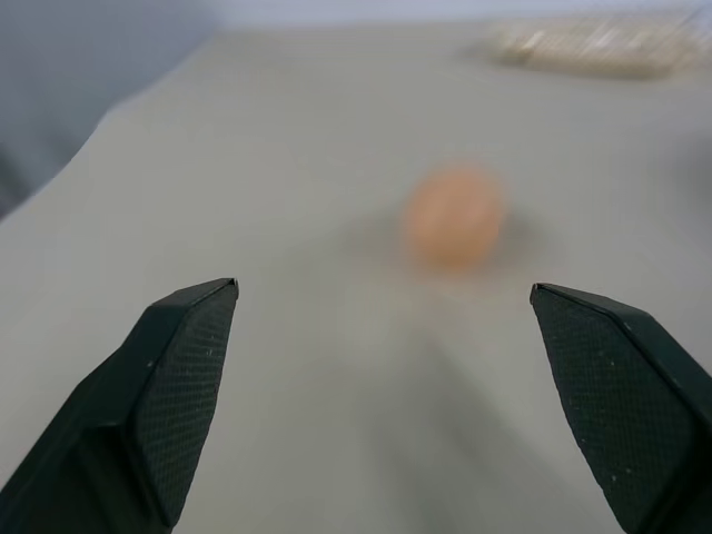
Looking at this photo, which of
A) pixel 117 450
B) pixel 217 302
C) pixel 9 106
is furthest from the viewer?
pixel 9 106

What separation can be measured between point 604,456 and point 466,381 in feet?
0.158

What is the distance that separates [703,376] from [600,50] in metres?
0.416

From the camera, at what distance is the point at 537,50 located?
1.383 feet

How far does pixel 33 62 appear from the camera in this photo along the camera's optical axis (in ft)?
2.781

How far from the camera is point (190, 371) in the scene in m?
0.074

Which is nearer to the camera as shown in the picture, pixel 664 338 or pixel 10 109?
pixel 664 338

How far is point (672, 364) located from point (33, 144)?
1.128 metres

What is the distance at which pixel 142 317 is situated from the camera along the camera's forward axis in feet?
0.237

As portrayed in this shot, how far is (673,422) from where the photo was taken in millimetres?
60

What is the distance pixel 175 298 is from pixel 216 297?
0.033 feet

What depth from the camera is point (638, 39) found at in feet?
1.192

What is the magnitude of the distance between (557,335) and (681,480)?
34 mm

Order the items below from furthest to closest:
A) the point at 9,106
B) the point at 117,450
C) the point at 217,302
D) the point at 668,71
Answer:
the point at 9,106 > the point at 668,71 > the point at 217,302 > the point at 117,450

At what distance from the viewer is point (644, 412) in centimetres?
6.5

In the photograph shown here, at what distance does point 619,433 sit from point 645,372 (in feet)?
0.039

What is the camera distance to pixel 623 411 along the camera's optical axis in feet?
0.227

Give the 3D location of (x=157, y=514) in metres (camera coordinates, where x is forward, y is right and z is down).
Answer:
(0.064, -0.029, 0.036)

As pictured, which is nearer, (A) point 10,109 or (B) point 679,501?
(B) point 679,501

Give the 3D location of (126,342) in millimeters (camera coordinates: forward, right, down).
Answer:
(67, -36, 11)

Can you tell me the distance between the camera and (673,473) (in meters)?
0.060

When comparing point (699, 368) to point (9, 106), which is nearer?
point (699, 368)

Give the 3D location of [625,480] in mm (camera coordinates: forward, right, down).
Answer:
(67, 42, 33)
